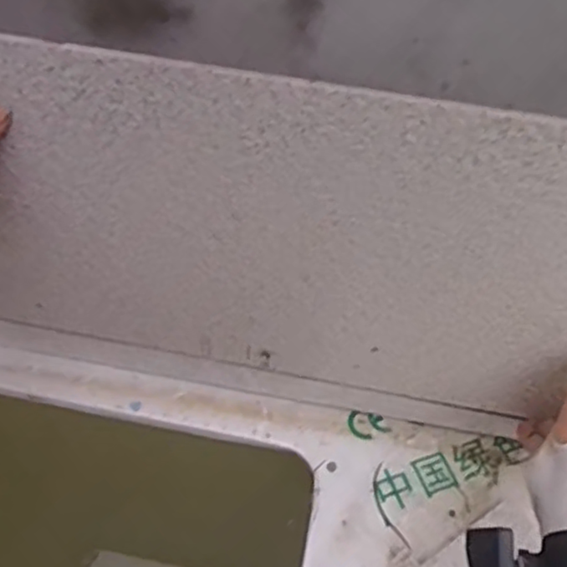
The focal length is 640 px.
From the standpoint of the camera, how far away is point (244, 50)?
395 millimetres

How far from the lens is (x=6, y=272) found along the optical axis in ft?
1.867

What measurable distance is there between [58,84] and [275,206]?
0.539ft

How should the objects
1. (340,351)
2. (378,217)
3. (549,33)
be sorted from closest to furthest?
(549,33) < (378,217) < (340,351)

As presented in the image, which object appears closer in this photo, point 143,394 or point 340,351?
point 340,351

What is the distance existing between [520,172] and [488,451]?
328 millimetres

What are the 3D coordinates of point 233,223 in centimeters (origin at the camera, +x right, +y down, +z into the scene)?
(-3.6, -4.4, 46.2)

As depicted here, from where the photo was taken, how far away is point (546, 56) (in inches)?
14.35

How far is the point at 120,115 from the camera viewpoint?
1.369 feet

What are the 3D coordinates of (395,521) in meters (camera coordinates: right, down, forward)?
(0.096, 0.201, 0.571)

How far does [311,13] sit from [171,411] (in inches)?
15.85

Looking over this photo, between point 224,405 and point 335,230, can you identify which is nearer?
point 335,230

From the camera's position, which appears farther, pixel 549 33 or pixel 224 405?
pixel 224 405

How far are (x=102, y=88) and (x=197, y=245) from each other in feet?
0.446

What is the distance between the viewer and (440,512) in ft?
1.887

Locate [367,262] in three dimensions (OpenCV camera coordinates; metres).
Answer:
(0.061, -0.017, 0.465)

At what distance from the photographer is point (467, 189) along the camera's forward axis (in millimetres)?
403

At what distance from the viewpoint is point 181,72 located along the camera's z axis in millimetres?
383

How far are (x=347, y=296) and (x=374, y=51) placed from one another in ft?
0.626

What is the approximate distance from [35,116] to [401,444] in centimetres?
42.8

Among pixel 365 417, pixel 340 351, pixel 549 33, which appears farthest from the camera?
pixel 365 417

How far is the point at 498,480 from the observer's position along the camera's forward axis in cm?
59.9
